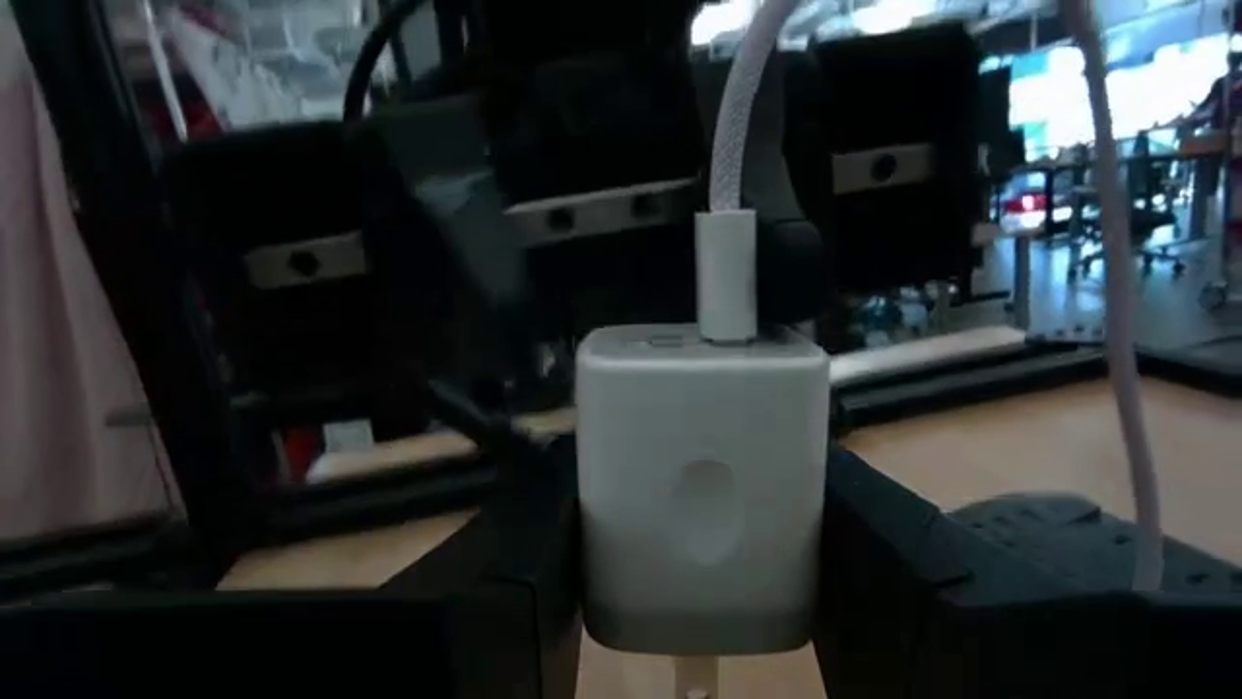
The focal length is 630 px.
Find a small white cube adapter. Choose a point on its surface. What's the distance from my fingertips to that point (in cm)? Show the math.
Where the fingertips would meet: pixel (687, 459), depth ~ 10.9 cm
Small white cube adapter: pixel (701, 408), depth ~ 7.9 cm
Forward = object depth - fingertip depth = 7.9 - 10.9 = -3.0 cm
Right of the fingertips ~ -0.1 cm
Down from the fingertips ~ -1.1 cm
Total distance = sqrt(forward**2 + right**2 + down**2) = sqrt((-3.0)**2 + (-0.1)**2 + (-1.1)**2) = 3.2 cm
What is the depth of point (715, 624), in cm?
8.2
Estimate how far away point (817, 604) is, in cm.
9.0
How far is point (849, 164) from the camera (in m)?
0.154
